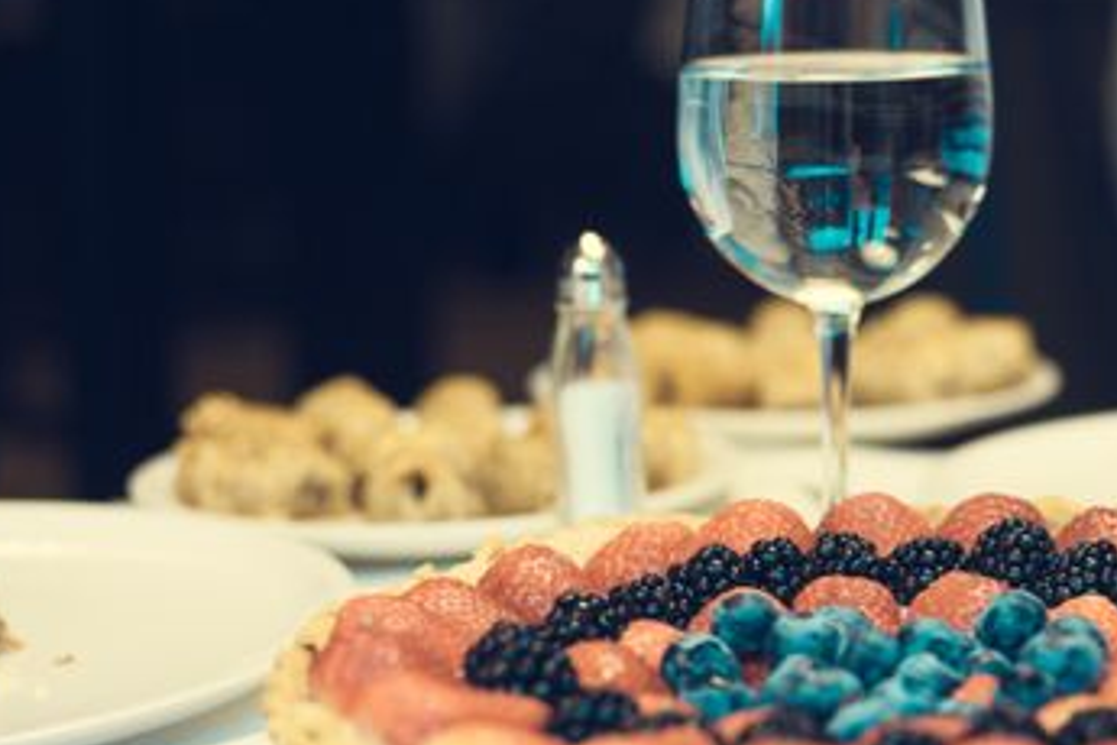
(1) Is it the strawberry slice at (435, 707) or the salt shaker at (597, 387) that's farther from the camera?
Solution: the salt shaker
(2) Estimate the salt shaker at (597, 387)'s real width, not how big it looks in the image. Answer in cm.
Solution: 2.9 centimetres
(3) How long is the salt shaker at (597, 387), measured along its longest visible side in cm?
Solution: 9.0 centimetres
